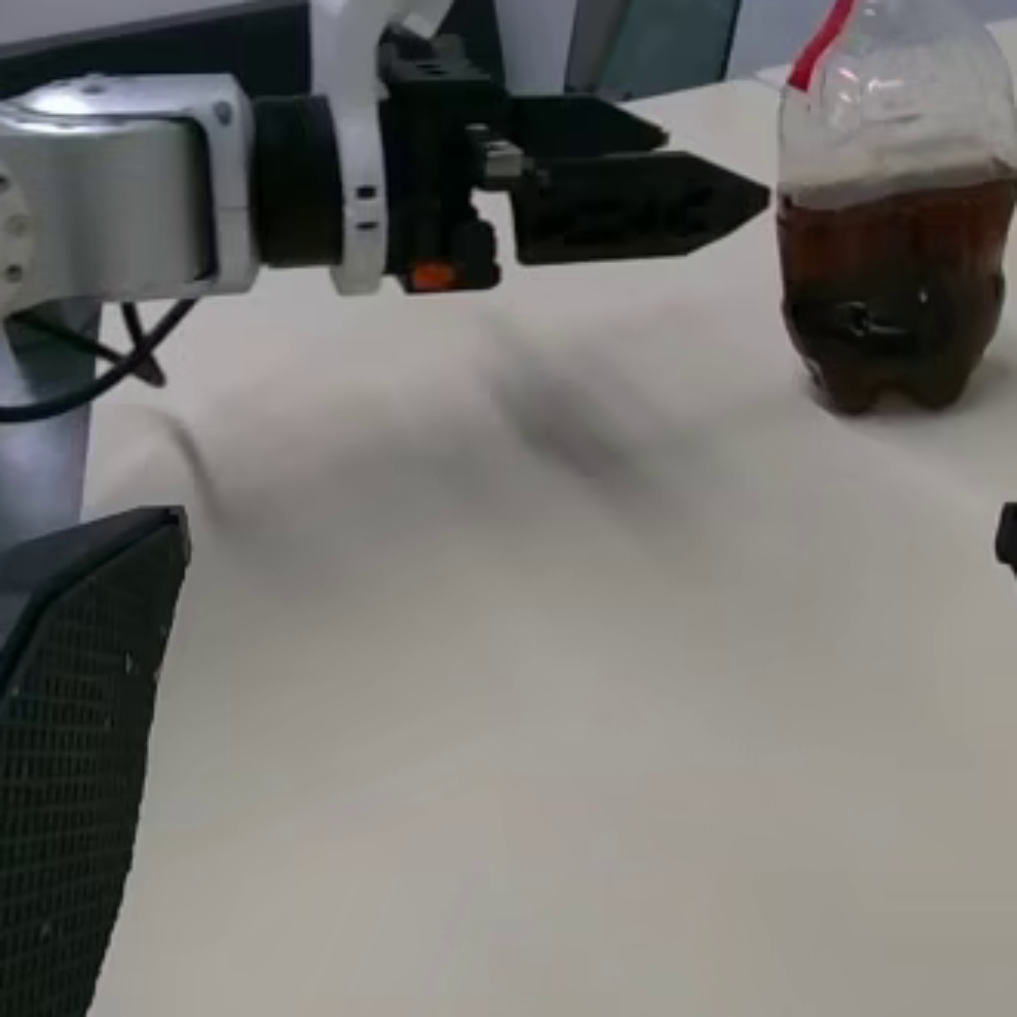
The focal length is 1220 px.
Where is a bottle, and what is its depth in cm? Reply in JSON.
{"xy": [898, 121], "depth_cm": 33.7}
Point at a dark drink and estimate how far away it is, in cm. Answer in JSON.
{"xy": [892, 275], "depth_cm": 35.8}
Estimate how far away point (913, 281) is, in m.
0.359
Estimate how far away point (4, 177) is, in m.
0.296
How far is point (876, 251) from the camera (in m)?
0.355
